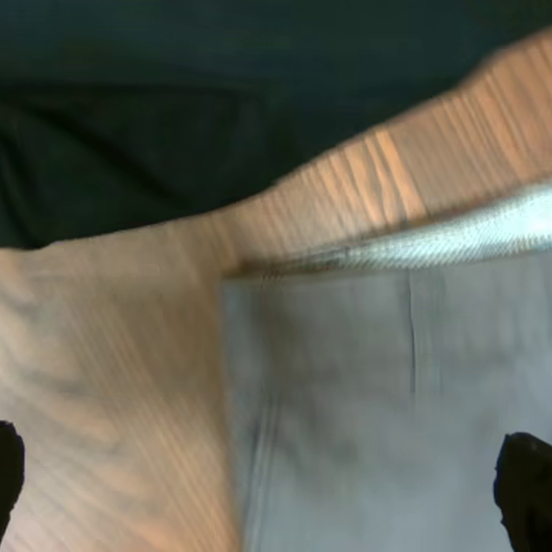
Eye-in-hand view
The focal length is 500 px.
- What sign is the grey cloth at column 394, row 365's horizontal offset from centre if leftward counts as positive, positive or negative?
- Negative
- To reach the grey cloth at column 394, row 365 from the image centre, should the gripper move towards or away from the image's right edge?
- Towards
